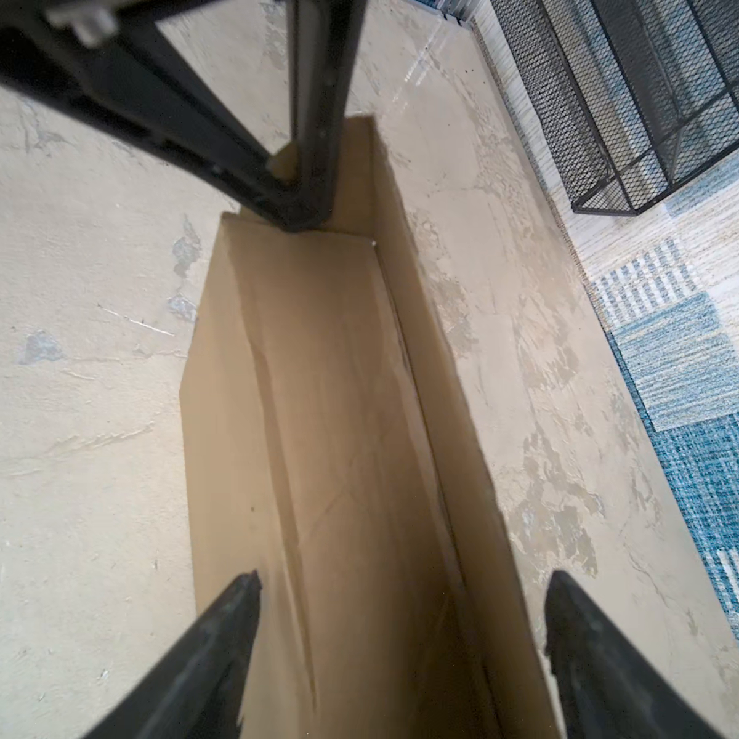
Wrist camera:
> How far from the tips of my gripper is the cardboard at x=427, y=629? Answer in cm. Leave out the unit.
1.0
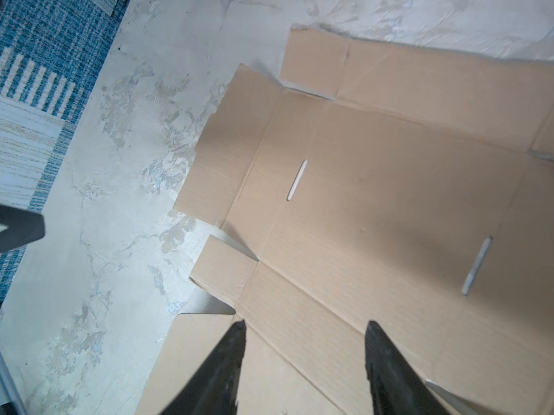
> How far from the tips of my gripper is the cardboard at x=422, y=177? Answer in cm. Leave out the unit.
13.8
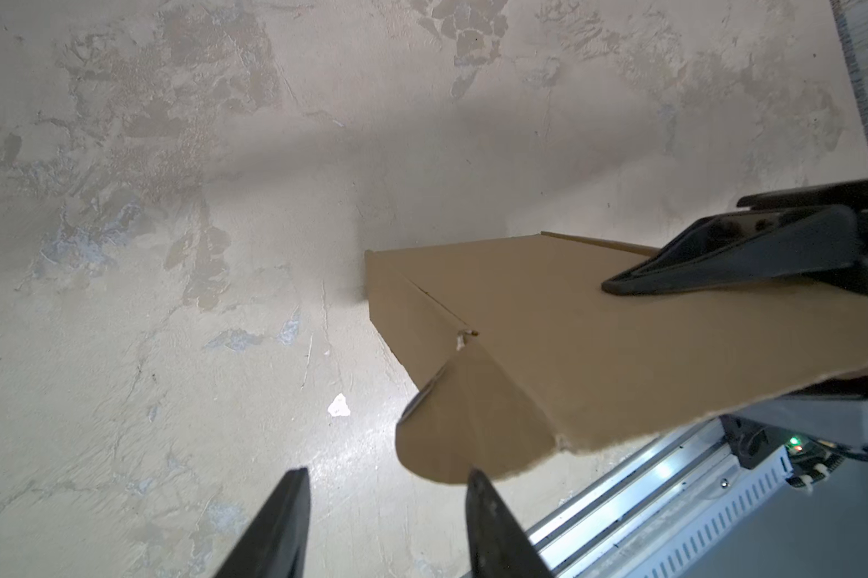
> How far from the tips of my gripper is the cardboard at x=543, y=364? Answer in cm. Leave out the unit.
6.1
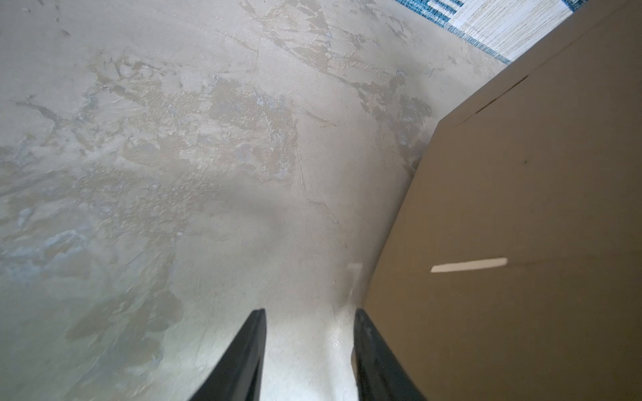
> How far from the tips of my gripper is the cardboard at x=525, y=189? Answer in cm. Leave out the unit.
11.6
